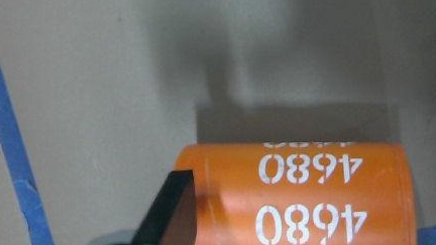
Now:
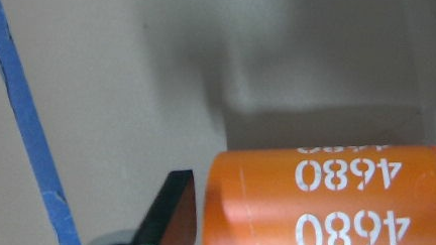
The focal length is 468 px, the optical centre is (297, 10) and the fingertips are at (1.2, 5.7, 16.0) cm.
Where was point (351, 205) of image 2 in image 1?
[311, 198]
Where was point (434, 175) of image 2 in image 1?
[393, 172]
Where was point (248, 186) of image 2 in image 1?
[212, 177]
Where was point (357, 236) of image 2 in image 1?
[316, 228]
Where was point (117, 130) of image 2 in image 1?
[90, 121]
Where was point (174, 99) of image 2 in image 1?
[147, 92]
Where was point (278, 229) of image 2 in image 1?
[239, 220]
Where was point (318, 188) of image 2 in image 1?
[280, 181]
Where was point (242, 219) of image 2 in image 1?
[205, 209]
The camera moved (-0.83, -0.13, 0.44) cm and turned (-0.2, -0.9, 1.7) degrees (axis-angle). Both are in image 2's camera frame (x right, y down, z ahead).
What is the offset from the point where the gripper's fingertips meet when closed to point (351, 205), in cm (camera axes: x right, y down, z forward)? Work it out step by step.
Same point in image 1: (311, 198)
Lens distortion: small
Without the rotation = (311, 198) rotated by (0.2, 0.9, -1.7) degrees = (324, 196)
Parallax in x = 324 − 351 = -27 px
Pixels from centre = 324 − 297 = 27 px
Depth = (focal length × move right − pixels from centre × move ahead) / parallax = (468 × (-0.83) − 27 × 0.44) / (-27) = (-388.44 − 11.88) / (-27) = -400.32 / (-27) = 14.8 cm
Right of the camera = (x − centre x) × depth / focal length = (351 − 297) × 14.8 / 468 = 1.7 cm
Down from the camera = (y − centre y) × depth / focal length = (205 − 10) × 14.8 / 468 = 6.2 cm
Offset = (right, down, depth) − fingertips = (1.7, 6.2, 14.8) − (1.2, 5.7, 16.0) = (0.5, 0.5, -1.2) cm
Would closing now pinch that exact spot? yes
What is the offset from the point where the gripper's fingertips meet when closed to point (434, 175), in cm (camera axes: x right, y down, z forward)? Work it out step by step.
Same point in image 1: (393, 172)
Lens distortion: small
Without the rotation = (393, 172) rotated by (0.2, 0.9, -1.7) degrees = (405, 168)
Parallax in x = 405 − 434 = -29 px
Pixels from centre = 405 − 297 = 108 px
Depth = (focal length × move right − pixels from centre × move ahead) / parallax = (468 × (-0.83) − 108 × 0.44) / (-29) = (-388.44 − 47.52) / (-29) = -435.96 / (-29) = 15.0 cm
Right of the camera = (x − centre x) × depth / focal length = (434 − 297) × 15.0 / 468 = 4.4 cm
Down from the camera = (y − centre y) × depth / focal length = (175 − 10) × 15.0 / 468 = 5.3 cm
Offset = (right, down, depth) − fingertips = (4.4, 5.3, 15.0) − (1.2, 5.7, 16.0) = (3.2, -0.4, -1.0) cm
Would closing now pinch that exact spot? maybe
